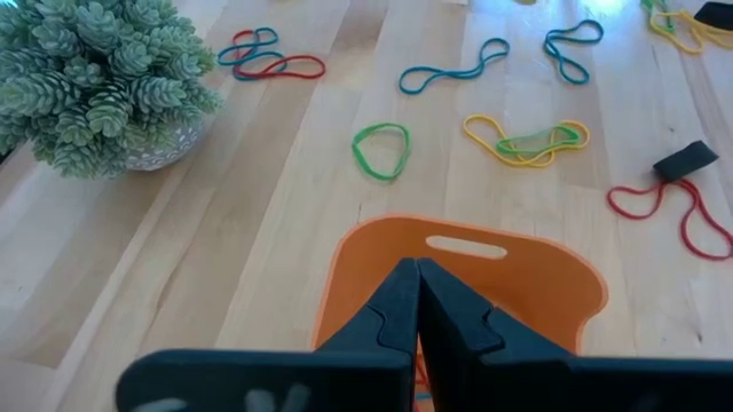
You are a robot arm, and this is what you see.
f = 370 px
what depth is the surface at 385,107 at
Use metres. 0.362 metres
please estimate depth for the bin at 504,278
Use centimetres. 23.8 centimetres
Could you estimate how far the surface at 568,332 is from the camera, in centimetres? 20.9 centimetres
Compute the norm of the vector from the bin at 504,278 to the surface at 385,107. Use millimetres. 203 millimetres
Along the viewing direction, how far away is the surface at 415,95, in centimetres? 37.0 centimetres
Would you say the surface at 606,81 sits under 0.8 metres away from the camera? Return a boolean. true
